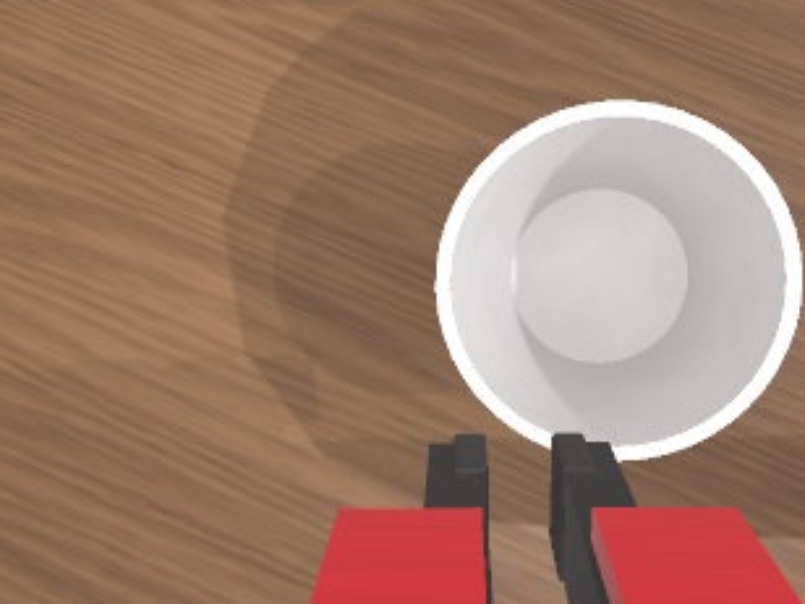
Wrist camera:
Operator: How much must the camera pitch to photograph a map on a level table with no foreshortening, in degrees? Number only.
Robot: 12
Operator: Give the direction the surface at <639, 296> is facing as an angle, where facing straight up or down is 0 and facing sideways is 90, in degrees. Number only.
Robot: 0
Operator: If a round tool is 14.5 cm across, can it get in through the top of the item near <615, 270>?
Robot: nope
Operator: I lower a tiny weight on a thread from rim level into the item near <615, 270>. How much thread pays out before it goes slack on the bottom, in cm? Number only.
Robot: 6.8
